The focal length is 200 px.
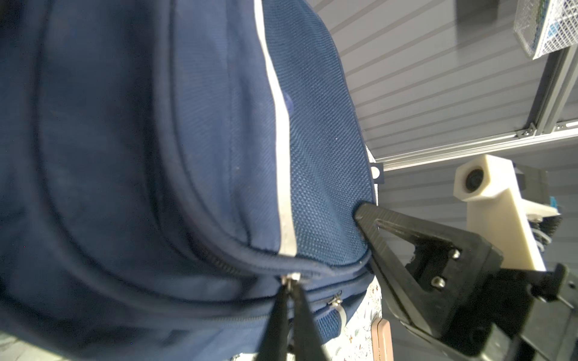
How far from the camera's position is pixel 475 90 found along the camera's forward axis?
0.510m

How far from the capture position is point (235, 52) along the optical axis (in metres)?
0.084

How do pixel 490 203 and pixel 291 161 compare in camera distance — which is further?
pixel 490 203

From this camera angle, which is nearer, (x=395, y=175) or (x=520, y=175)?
(x=520, y=175)

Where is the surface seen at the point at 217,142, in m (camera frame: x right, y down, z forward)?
(-0.025, -0.012, 0.073)

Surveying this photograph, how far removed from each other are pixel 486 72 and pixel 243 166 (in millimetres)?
661

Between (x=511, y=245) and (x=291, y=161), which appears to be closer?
(x=291, y=161)

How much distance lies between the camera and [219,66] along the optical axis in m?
0.078

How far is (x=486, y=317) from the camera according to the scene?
110 millimetres

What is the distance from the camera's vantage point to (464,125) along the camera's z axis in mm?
609

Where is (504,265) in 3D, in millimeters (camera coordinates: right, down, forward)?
(137, 51, 128)

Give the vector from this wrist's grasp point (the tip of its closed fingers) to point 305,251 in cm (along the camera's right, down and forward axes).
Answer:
(0.8, -1.7, 0.4)

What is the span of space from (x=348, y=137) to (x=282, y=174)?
0.293 ft

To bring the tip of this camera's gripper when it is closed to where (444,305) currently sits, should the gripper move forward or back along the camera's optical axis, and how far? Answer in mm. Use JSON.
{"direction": "forward", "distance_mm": 19}

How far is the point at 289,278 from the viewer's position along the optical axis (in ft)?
0.304

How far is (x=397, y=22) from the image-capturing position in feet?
1.381

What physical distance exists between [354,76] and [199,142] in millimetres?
573

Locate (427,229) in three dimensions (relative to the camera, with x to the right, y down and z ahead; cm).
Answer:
(9.2, 3.1, 13.4)

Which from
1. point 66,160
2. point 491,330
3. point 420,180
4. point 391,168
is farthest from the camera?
point 391,168

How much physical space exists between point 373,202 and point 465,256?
0.202ft

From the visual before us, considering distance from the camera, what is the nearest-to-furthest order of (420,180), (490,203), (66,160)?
(66,160) → (490,203) → (420,180)

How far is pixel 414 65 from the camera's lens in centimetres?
48.7

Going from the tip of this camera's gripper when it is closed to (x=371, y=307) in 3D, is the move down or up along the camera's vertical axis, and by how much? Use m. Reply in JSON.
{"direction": "down", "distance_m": 0.265}

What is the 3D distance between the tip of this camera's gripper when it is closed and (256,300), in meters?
0.016

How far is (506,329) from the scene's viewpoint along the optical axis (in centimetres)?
10.1

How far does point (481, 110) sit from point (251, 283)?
29.53 inches
